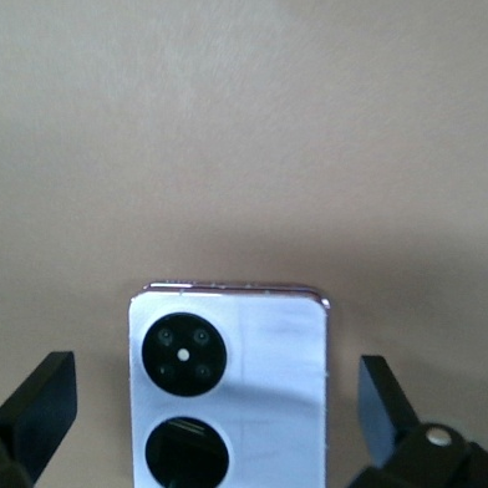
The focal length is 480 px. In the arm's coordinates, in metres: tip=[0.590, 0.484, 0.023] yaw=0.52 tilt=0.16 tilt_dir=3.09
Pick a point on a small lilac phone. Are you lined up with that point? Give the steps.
Small lilac phone: pixel (229, 389)
Spot straight below the gripper: (227, 354)
Gap right in the picture ≈ 0.001 m
Gap up in the picture ≈ -0.013 m
Picture right, in the arm's axes = (cos(yaw), sin(yaw)) = (cos(0.52), sin(0.52)) = (0.868, 0.497)
Picture up, in the arm's axes = (-sin(yaw), cos(yaw)) = (-0.497, 0.868)
Move = gap right × picture right + gap up × picture up = 0.001 × (0.868, 0.497) + (-0.013) × (-0.497, 0.868) = (0.007, -0.011) m
Goal = tip + move = (0.590, 0.484) + (0.007, -0.011) = (0.597, 0.473) m
Length of the move = √(0.007² + (-0.011)²) = 0.013 m
Lined up (within 0.02 m)? 0.013 < 0.02, so yes
